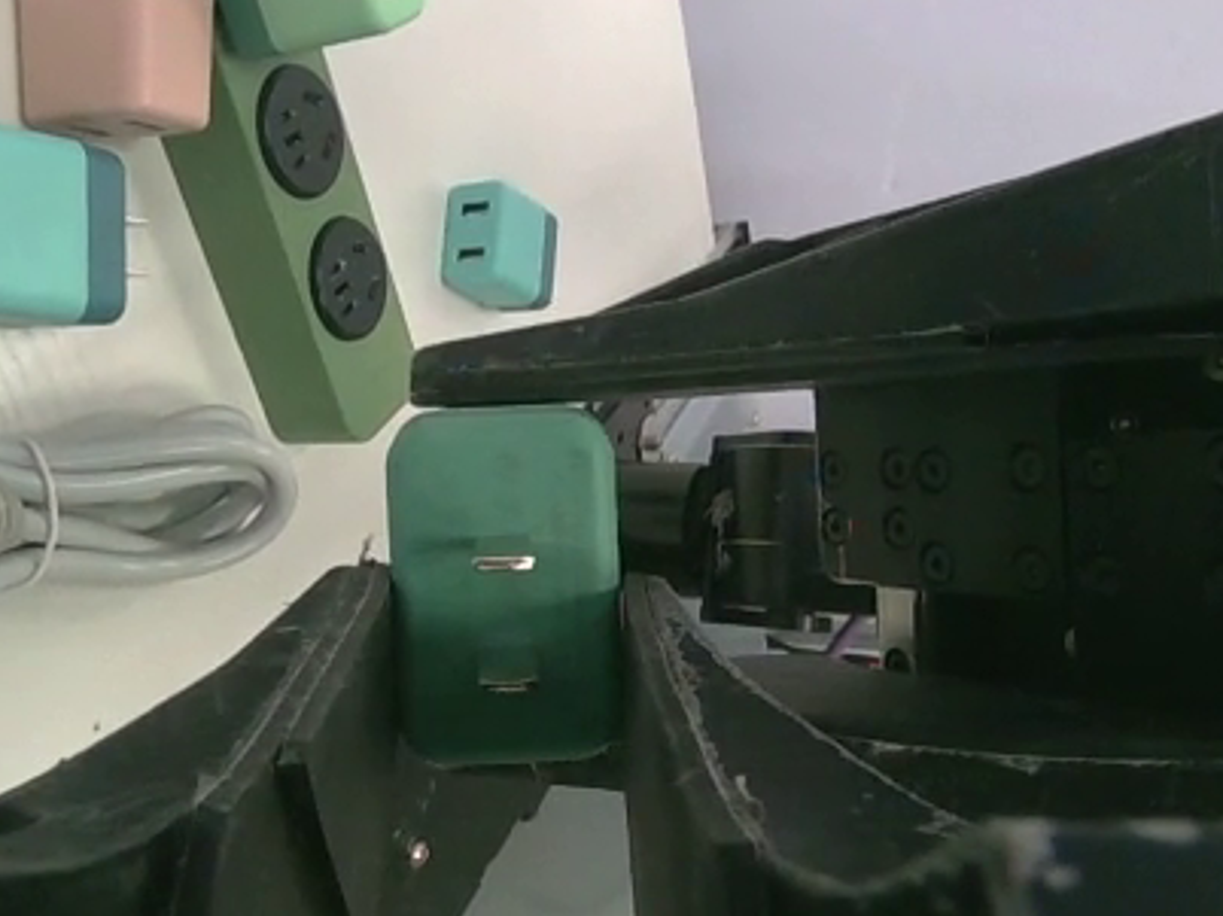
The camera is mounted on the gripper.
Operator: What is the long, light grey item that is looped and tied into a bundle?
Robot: A power cable
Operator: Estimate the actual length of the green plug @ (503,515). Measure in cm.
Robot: It comes to about 3.9 centimeters.
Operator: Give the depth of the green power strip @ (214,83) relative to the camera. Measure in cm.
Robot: Maybe 30.4 centimeters.
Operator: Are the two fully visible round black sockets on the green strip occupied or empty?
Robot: Both of the round black sockets are empty.
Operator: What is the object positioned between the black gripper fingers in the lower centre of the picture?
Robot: It is a green charger plug with two metal prongs.
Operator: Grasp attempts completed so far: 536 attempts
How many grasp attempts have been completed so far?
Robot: 536 attempts
